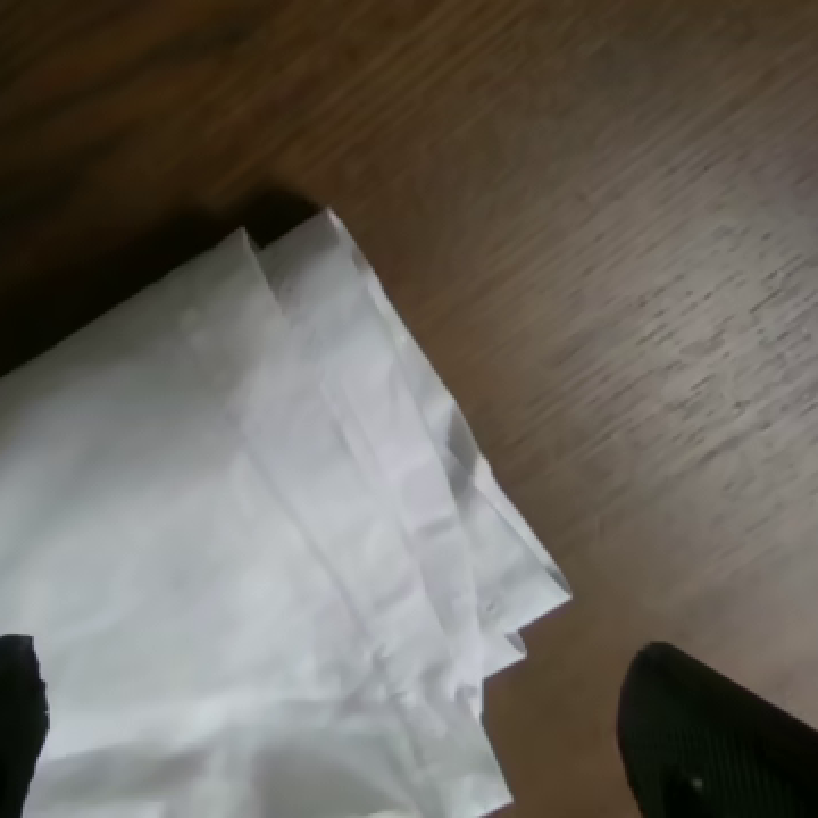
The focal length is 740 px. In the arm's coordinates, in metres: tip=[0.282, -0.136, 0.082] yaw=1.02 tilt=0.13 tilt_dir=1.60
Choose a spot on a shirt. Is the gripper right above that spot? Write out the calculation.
Shirt: at (291, 523)
Spot straight below the gripper: (299, 451)
Gap right in the picture ≈ -0.002 m
Gap up in the picture ≈ -0.019 m
Picture right, in the arm's axes = (cos(yaw), sin(yaw)) = (cos(1.02), sin(1.02)) = (0.523, 0.852)
Picture up, in the arm's axes = (-sin(yaw), cos(yaw)) = (-0.852, 0.523)
Move = gap right · picture right + gap up · picture up = -0.002 · (0.523, 0.852) + (-0.019) · (-0.852, 0.523) = (0.015, -0.012) m
New position = tip + move = (0.282, -0.136) + (0.015, -0.012) = (0.297, -0.148) m
Distance to move = √(0.015² + (-0.012)²) = 0.019 m
Lined up (within 0.02 m)? 0.019 < 0.02, so yes
